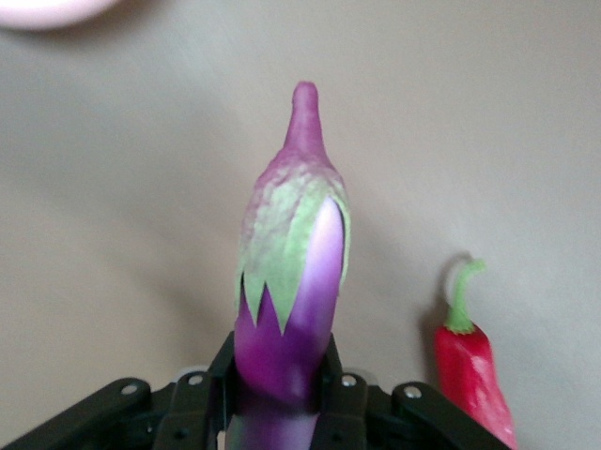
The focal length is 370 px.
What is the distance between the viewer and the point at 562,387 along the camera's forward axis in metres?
0.289

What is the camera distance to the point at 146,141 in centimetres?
24.8

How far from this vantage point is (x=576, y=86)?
0.241 meters

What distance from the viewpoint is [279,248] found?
0.101 metres

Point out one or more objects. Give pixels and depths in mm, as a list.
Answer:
- eggplant (289, 281): 103 mm

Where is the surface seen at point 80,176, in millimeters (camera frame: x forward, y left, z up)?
(253, 156, 37)

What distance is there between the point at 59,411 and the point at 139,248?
0.516ft

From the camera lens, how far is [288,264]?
10.2 centimetres

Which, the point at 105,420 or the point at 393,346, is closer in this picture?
the point at 105,420

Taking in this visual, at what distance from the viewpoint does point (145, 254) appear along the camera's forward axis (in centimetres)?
26.5

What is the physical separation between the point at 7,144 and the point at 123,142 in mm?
80

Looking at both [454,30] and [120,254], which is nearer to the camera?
[454,30]

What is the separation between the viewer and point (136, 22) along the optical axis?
232 millimetres

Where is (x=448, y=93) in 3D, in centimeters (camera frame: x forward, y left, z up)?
(24.2, -9.7, 9.1)

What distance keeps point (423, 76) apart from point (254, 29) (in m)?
0.115

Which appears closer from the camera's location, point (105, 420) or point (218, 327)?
point (105, 420)

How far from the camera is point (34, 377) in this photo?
28.7cm

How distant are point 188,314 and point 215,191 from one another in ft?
0.317
